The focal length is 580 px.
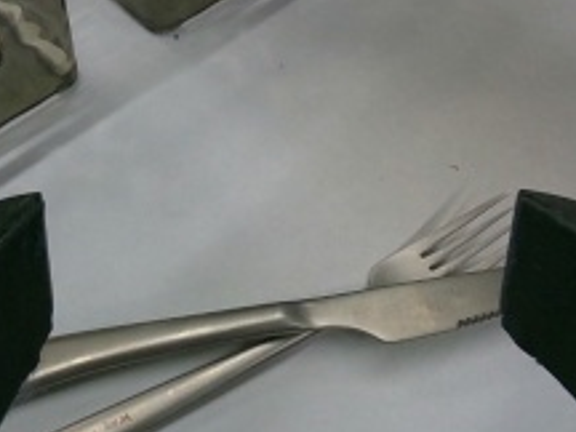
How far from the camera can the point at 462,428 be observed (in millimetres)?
199

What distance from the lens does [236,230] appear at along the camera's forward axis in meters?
0.221

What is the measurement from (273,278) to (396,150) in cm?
8.2

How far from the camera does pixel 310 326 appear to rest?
0.642 feet

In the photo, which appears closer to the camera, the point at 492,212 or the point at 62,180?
the point at 62,180

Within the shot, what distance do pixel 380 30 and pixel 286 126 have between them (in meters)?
0.080

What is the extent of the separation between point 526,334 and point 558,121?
0.205 metres

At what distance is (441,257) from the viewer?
22.9 cm

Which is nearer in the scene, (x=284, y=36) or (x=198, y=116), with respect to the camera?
(x=198, y=116)

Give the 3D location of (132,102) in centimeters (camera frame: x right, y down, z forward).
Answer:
(-6.8, -4.9, 24.3)

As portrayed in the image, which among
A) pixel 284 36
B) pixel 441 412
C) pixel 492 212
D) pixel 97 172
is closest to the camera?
pixel 441 412

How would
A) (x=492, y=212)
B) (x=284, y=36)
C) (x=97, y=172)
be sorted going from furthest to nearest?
(x=284, y=36) → (x=492, y=212) → (x=97, y=172)

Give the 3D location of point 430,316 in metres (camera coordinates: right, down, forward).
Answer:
(0.047, 0.033, 0.201)

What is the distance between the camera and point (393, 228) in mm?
233

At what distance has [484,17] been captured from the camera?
0.998ft

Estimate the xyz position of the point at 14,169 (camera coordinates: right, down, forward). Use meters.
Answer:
(-0.108, -0.018, 0.218)

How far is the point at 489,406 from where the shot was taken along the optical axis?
0.671 feet

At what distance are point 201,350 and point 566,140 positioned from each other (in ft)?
0.619

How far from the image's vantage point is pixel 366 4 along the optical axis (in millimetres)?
297

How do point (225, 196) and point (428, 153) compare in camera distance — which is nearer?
point (225, 196)

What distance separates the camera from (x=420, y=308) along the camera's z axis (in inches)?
7.97

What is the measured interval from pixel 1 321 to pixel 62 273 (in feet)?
0.427
